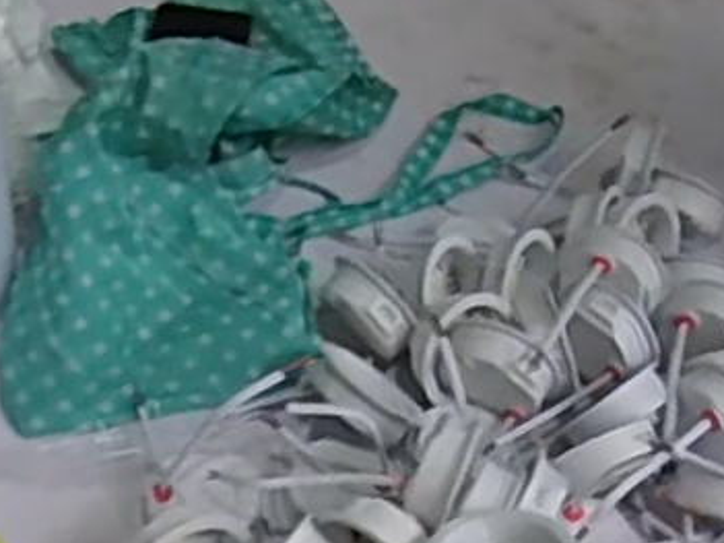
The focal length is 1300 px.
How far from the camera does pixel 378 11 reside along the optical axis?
3.488 feet

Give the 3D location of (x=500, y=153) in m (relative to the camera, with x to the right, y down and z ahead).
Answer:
(0.102, -0.087, 0.957)

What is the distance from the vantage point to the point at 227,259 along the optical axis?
2.661ft

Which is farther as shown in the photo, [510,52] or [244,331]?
[510,52]

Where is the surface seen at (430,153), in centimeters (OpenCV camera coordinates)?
(4.9, -8.5, 93.9)

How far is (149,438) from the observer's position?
0.746 m

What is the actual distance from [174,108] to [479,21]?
378mm

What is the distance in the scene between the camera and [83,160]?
2.461ft

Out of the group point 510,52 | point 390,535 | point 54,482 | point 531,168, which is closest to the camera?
point 390,535

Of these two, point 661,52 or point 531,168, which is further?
point 661,52

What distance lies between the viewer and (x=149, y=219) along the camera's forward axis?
79.8 cm

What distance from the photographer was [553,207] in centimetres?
88.6

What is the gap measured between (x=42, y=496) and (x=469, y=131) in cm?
42.3

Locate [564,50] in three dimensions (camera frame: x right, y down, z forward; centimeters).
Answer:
(16.4, -17.9, 104.9)

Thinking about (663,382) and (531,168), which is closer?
(663,382)

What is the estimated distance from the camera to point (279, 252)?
2.707 feet

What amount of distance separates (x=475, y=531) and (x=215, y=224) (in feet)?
0.898

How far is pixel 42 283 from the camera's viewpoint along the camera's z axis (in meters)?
0.757

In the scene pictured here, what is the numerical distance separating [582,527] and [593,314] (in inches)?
5.27

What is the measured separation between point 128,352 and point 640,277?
1.031ft

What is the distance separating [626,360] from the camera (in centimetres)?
77.4

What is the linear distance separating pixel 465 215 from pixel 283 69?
0.165 metres

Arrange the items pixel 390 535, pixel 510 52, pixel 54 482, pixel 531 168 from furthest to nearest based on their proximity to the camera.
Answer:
1. pixel 510 52
2. pixel 531 168
3. pixel 54 482
4. pixel 390 535
